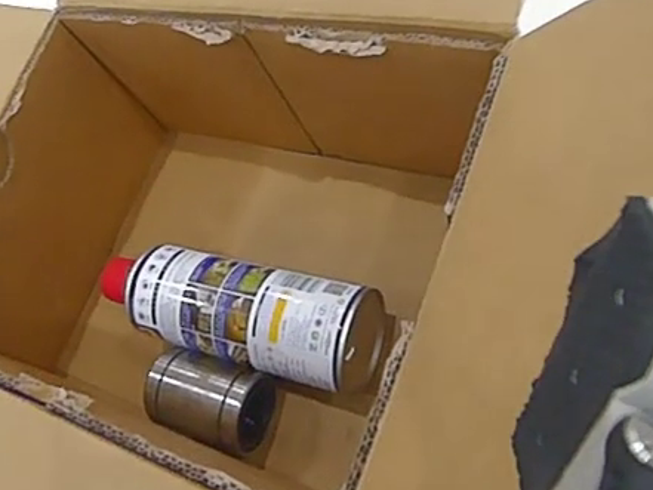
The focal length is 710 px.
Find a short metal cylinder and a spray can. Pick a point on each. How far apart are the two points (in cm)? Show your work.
Short metal cylinder: pixel (222, 404), depth ≈ 42.1 cm
Spray can: pixel (308, 329), depth ≈ 39.9 cm
Offset across the image ≈ 7.0 cm
Depth offset = 42.1 - 39.9 = 2.2 cm
Total distance = sqrt(offset across the image^2 + depth offset^2) = sqrt(7.0^2 + 2.2^2) = 7.3 cm
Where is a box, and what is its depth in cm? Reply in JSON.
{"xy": [282, 58], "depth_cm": 41.2}
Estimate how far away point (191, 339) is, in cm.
44.5
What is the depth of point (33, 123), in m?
0.473
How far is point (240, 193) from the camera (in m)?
0.541
